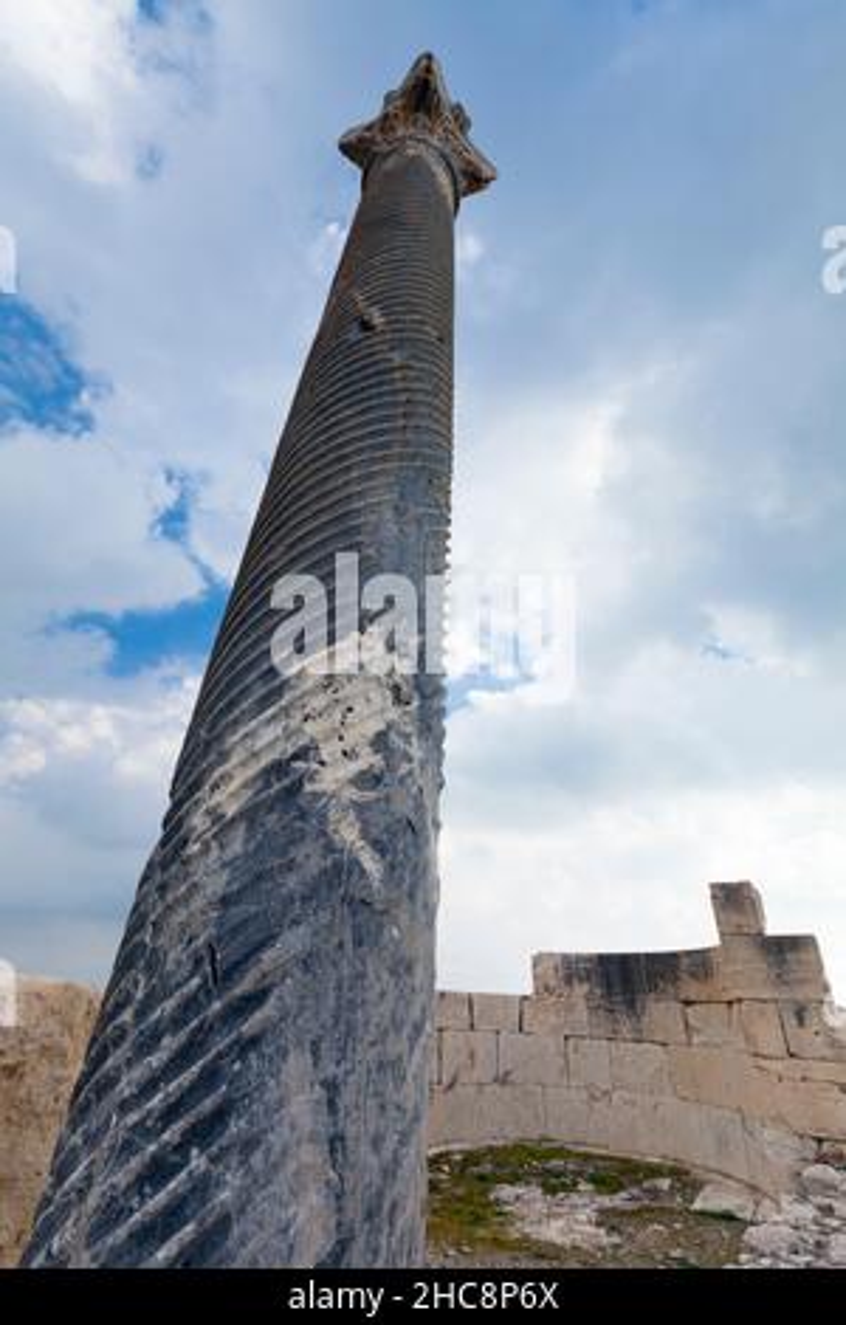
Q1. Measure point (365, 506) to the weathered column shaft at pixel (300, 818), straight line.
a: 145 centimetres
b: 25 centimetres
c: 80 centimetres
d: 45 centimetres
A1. a: 145 centimetres

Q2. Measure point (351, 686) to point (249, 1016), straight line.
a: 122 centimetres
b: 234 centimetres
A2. a: 122 centimetres

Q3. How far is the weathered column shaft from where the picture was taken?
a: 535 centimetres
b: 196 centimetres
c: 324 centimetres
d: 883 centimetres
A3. c: 324 centimetres

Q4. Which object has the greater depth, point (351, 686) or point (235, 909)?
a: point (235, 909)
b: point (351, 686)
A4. b: point (351, 686)

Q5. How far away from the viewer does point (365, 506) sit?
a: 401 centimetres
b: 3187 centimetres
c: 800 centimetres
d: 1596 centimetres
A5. a: 401 centimetres

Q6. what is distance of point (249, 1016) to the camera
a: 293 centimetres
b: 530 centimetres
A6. a: 293 centimetres

